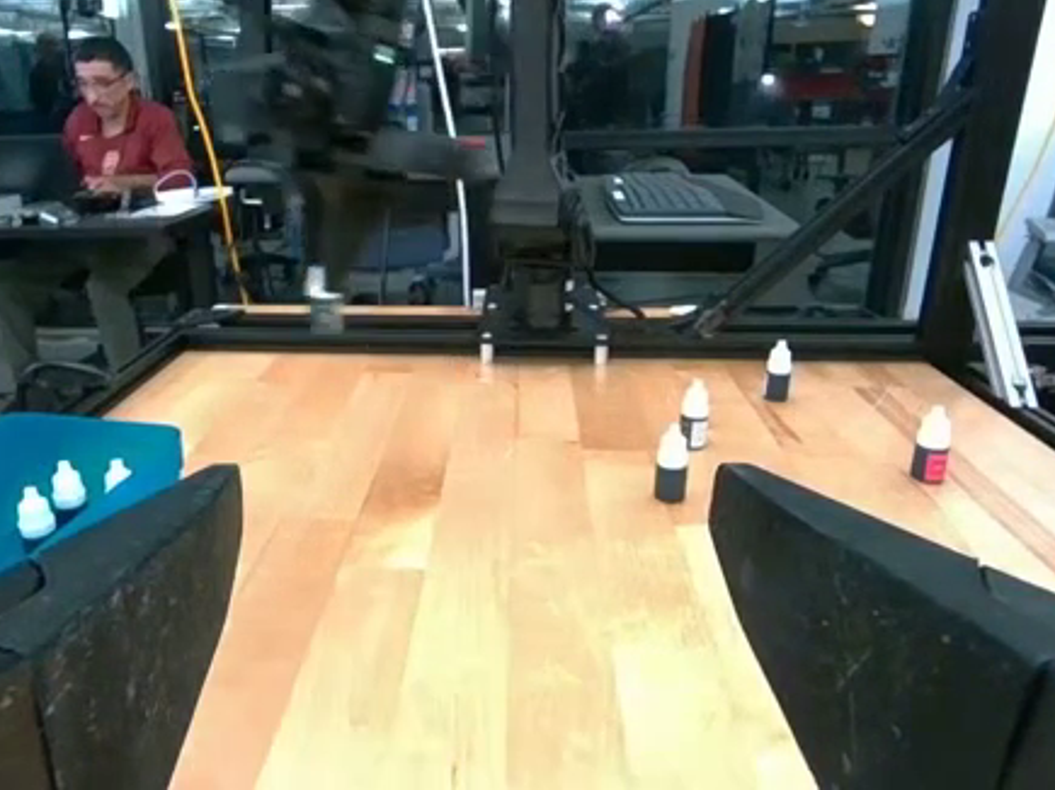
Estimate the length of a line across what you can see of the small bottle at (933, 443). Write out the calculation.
Real size ≈ 5.0 cm
Endpoints: (925, 483), (941, 407)
Apparent size = √((941 − 925)² + (483 − 407)²) = 78 px
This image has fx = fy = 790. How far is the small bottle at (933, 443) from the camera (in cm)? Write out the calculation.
Distance = focal length × real size / apparent size = 790 × 5.0 / 78 = 50.6 cm
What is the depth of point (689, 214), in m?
1.13
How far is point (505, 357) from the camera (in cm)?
75.1
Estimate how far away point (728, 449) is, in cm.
55.3
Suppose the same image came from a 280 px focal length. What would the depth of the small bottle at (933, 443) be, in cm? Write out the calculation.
Distance = focal length × real size / apparent size = 280 × 5.0 / 78 = 17.9 cm
